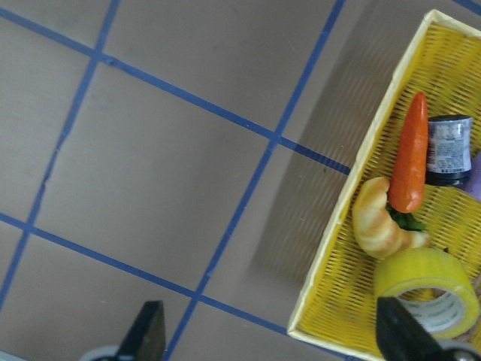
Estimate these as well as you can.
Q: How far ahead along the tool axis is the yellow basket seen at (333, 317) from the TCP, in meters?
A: 0.282 meters
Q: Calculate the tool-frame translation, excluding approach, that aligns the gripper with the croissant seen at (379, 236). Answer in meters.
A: 0.151 meters to the right, then 0.032 meters down
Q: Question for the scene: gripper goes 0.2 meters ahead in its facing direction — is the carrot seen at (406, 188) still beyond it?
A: Yes
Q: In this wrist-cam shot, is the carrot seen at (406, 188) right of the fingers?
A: Yes
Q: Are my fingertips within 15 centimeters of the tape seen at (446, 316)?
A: No
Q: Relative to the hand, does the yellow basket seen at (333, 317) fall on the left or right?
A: Right
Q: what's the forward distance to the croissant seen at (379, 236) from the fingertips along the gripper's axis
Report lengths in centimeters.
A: 25.2 centimeters
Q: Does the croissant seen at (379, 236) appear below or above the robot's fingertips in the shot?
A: Above
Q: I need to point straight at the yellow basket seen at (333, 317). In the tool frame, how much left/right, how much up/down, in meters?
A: 0.106 meters to the right, then 0.148 meters down
